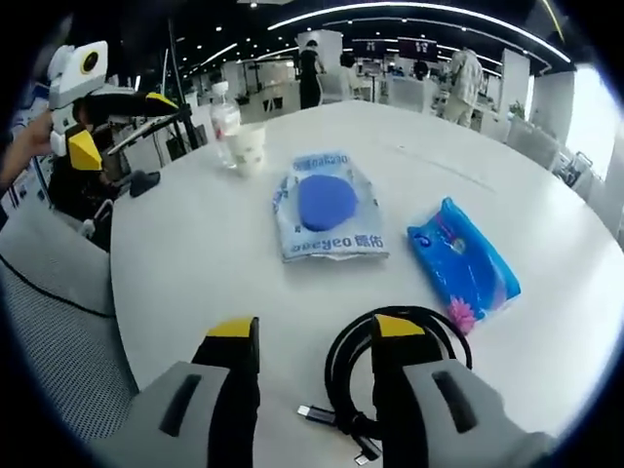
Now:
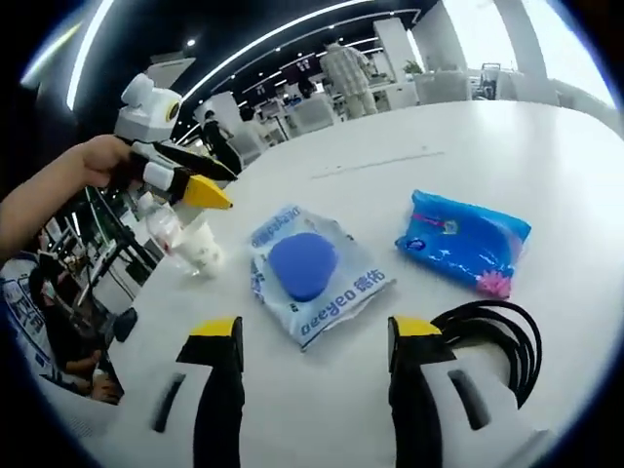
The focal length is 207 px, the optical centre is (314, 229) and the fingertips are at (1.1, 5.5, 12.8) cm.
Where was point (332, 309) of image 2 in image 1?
[326, 244]
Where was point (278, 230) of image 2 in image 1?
[321, 166]
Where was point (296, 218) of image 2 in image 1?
[342, 165]
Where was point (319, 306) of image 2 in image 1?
[317, 238]
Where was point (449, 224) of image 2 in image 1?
[459, 243]
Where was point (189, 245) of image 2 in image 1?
[240, 139]
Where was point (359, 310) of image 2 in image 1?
[346, 257]
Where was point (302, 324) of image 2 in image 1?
[296, 243]
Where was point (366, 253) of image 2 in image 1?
[380, 220]
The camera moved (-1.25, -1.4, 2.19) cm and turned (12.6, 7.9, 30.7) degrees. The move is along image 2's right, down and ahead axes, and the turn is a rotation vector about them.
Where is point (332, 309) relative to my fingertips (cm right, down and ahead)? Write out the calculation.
In image 1: (326, 244)
Lens distortion: too large to triangulate
Depth by eye: about 16.4 cm
Right of the camera: about 1.5 cm
Down from the camera: about 6.7 cm
Offset = (right, down, depth) - fingertips = (1.5, 6.7, 16.4) - (1.1, 5.5, 12.8) = (0.4, 1.2, 3.6) cm
Is that point where the fingertips would close? no
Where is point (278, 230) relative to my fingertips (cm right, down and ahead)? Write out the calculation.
In image 1: (321, 166)
Lens distortion: small
Corrected for the turn = (321, 166) rotated by (-12.6, -7.9, -30.7) degrees = (273, 223)
Disparity in y = 223 - 230 = -7 px, too small to triangulate
Depth by eye: about 30.4 cm
Right of the camera = (x - centre x) * depth / focal length = (278 - 314) * 30.4 / 207 = -5.3 cm
Down from the camera = (y - centre y) * depth / focal length = (230 - 229) * 30.4 / 207 = 0.1 cm
Offset = (right, down, depth) - fingertips = (-5.3, 0.1, 30.4) - (1.1, 5.5, 12.8) = (-6.4, -5.4, 17.6) cm
Is that point where the fingertips would close? no
